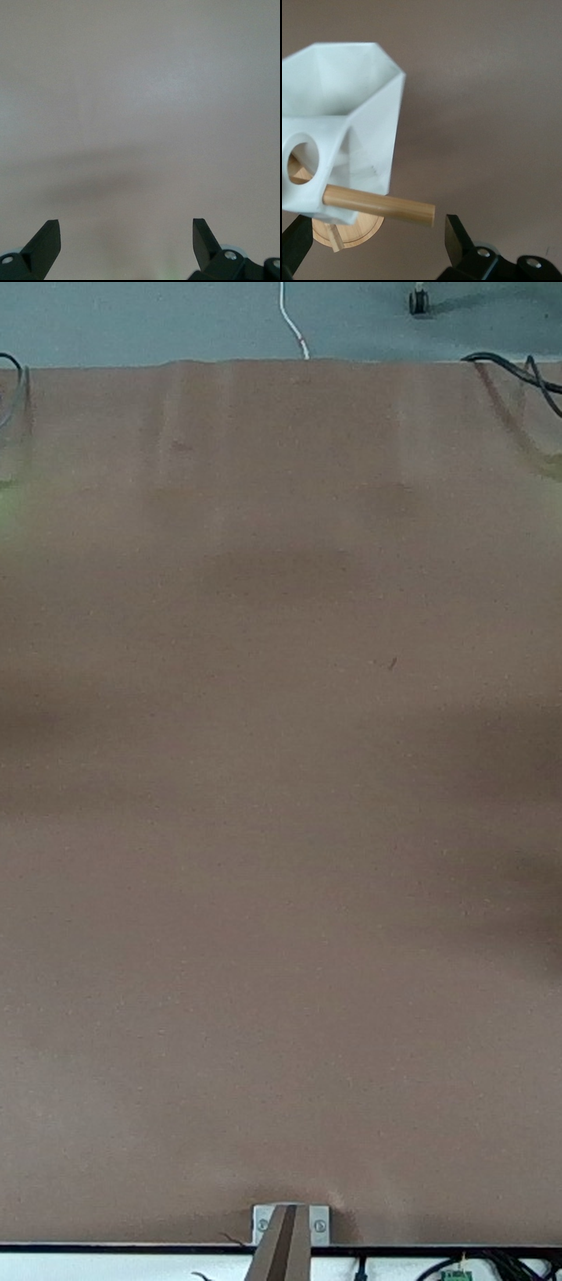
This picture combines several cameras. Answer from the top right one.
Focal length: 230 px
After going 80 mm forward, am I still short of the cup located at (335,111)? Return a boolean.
false
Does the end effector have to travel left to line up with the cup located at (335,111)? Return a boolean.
true
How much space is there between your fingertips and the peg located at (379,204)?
7.3 cm
